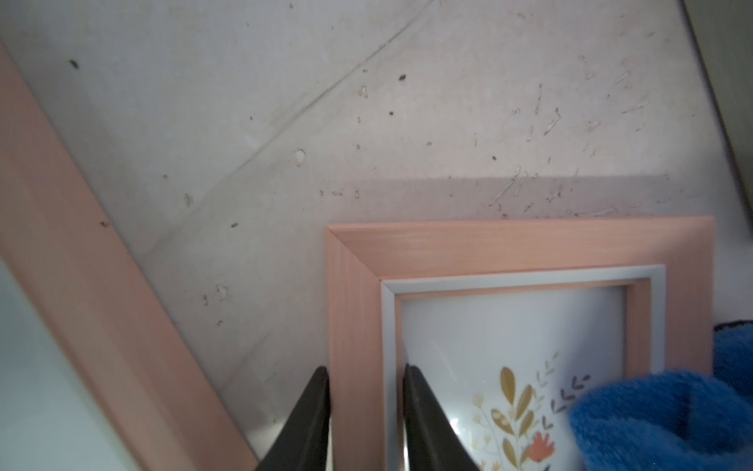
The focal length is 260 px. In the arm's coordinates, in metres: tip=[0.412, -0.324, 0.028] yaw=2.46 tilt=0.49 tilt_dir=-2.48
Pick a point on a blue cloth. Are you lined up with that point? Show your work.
Blue cloth: pixel (670, 420)
Where the gripper would land: (372, 381)
Gap right in the image ~ 0.107 m
Gap up in the image ~ -0.013 m
Image right, in the arm's axes = (cos(yaw), sin(yaw)) = (cos(2.46), sin(2.46)) = (-0.777, 0.630)
Image up, in the arm's axes = (-sin(yaw), cos(yaw)) = (-0.630, -0.777)
Move = gap right * image right + gap up * image up = 0.107 * (-0.777, 0.630) + (-0.013) * (-0.630, -0.777) = (-0.075, 0.078) m
Target = tip + move = (0.412, -0.324) + (-0.075, 0.078) = (0.337, -0.246) m
Distance to move = sqrt((-0.075)**2 + 0.078**2) = 0.108 m
Lined up (within 0.02 m)? 0.108 >= 0.02, so no
